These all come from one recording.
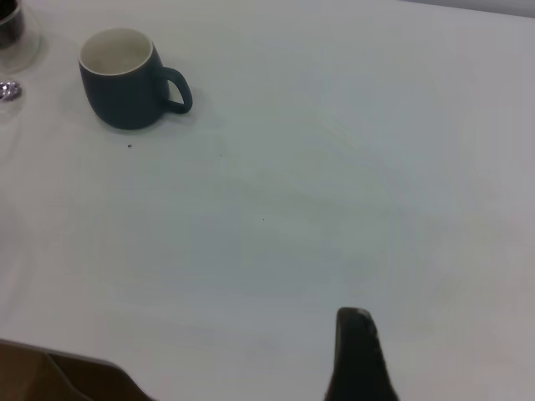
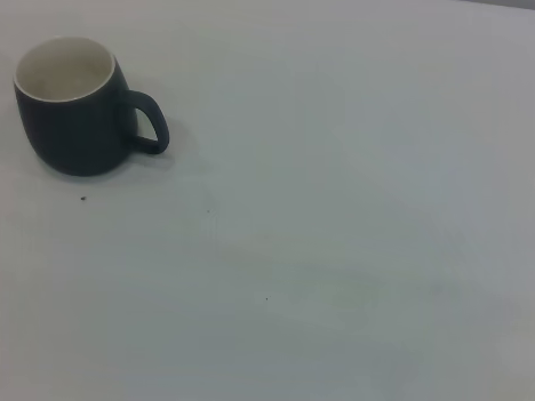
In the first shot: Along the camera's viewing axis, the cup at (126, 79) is 538 millimeters out.
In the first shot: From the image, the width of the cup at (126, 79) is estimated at 91 millimeters.
